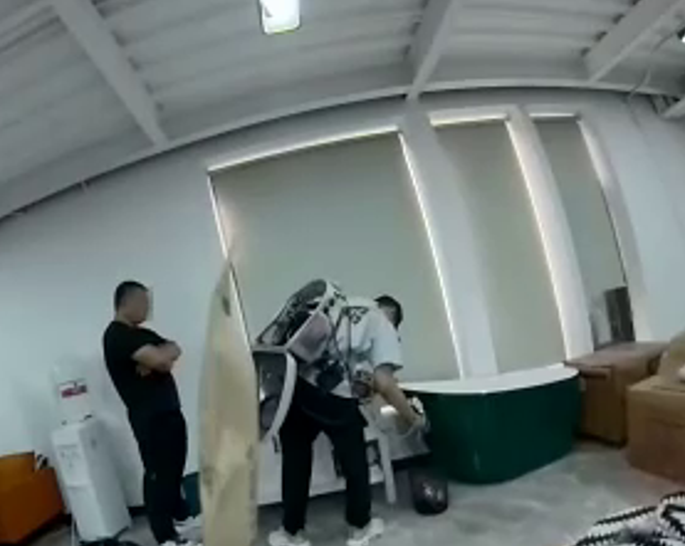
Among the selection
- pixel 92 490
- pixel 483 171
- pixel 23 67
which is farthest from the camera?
pixel 483 171

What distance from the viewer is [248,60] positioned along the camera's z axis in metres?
2.400

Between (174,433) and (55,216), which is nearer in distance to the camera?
(174,433)

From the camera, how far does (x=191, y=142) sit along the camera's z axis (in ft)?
9.399

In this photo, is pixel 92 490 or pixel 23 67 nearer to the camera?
pixel 23 67

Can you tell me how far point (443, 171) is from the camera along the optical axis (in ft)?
10.250

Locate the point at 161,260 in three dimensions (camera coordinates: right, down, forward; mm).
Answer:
(-1337, -139, 2636)

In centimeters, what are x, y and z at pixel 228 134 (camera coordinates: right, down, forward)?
(-85.1, -113.4, 292.6)

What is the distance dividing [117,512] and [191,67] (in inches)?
123.48

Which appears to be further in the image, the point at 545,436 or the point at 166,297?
the point at 166,297

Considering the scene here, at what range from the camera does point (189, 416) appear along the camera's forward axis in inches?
95.36

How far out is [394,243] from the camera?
302.0 centimetres

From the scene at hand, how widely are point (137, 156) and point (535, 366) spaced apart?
3.531m

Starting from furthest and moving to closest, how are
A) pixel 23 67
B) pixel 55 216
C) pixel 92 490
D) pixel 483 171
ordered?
pixel 483 171 → pixel 55 216 → pixel 92 490 → pixel 23 67

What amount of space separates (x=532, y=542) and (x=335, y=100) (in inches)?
116.52

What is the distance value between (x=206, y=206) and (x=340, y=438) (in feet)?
6.541

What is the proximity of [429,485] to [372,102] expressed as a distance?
2.844 m

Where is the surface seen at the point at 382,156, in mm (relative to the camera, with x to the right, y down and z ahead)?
(331, -934, 3154)

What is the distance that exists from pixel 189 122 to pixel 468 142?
88.44 inches

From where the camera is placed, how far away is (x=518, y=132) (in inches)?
131.92

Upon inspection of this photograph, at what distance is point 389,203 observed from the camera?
3.080 metres

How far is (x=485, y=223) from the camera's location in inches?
125.02

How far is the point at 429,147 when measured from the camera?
3.146 m
